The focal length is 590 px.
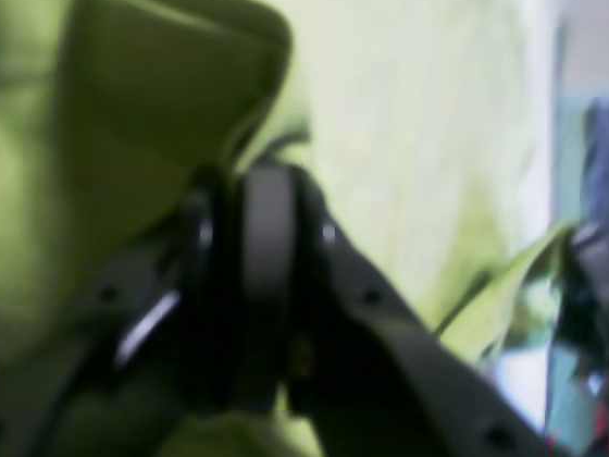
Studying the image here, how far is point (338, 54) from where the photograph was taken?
261mm

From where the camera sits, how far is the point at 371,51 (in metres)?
0.286

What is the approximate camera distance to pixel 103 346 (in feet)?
0.242

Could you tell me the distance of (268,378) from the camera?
0.338 feet

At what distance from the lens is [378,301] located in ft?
0.287

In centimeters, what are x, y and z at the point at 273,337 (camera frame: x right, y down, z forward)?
(-0.6, 1.9, 10.0)

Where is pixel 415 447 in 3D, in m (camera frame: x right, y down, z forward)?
(0.012, 0.025, 0.067)

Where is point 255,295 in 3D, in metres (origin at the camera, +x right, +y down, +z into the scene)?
(-0.008, 0.011, 0.097)

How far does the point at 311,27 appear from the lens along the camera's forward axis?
0.796 feet

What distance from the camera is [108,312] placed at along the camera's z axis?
0.259 feet

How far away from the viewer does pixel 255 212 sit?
0.099 m

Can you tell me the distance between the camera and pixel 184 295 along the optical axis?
91mm

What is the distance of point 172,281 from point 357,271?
0.094 feet
